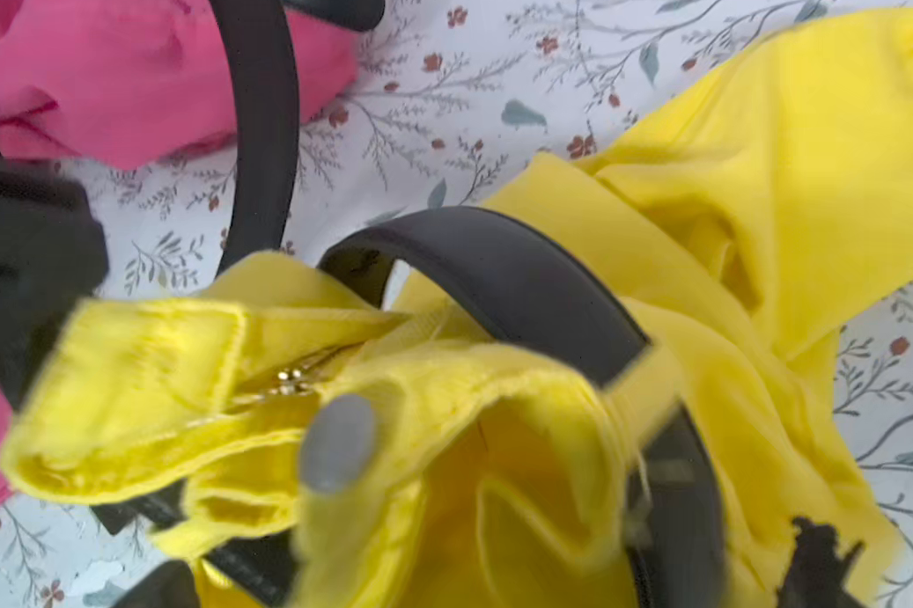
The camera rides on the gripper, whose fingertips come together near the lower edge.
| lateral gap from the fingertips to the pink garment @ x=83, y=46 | Left: 26.7cm |
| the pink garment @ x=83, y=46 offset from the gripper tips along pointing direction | 33.5cm |
